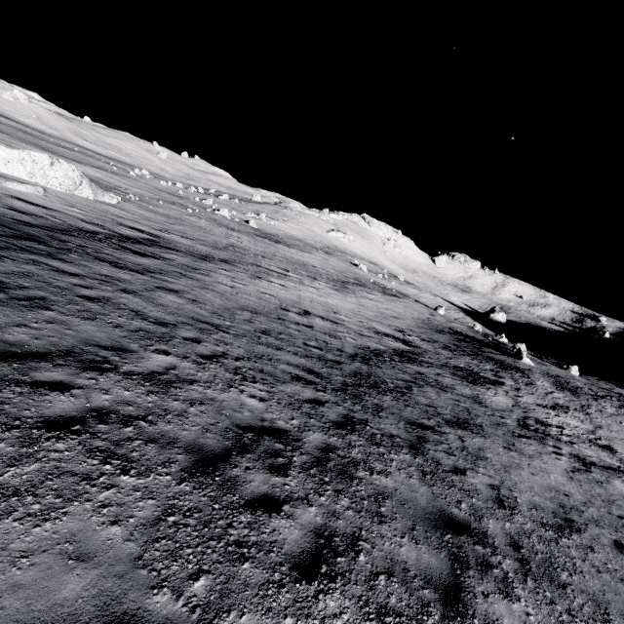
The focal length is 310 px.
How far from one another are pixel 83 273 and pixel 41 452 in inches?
344

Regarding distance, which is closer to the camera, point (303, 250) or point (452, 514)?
point (452, 514)

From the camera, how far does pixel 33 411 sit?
4.68m

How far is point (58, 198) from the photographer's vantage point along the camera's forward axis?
21.2 metres

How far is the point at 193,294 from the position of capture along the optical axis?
44.9 ft

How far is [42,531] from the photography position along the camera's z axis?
10.7 feet

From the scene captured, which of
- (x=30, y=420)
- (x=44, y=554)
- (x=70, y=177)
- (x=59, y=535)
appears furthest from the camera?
(x=70, y=177)

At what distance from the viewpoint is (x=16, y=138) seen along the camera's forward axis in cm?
4038

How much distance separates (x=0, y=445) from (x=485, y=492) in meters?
9.44

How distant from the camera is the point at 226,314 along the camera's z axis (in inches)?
514

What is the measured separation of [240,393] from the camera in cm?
765

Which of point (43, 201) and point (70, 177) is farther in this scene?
point (70, 177)

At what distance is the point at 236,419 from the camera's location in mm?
6594

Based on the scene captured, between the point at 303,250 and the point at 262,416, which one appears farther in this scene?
the point at 303,250

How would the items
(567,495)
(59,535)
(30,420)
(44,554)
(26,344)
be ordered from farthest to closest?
(567,495) → (26,344) → (30,420) → (59,535) → (44,554)

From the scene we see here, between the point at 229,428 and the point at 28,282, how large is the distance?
7.46 metres

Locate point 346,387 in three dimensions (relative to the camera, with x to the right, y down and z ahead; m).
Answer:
(1.18, 2.58, 10.67)

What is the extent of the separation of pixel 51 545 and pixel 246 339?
26.7ft

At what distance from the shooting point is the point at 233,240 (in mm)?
35219

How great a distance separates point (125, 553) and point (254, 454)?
258cm

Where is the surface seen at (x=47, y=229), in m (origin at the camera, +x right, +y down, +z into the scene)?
(-11.94, -3.72, 14.08)

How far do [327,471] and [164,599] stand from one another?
3.51m

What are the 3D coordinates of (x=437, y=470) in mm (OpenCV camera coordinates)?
(3142, 3973, 7824)
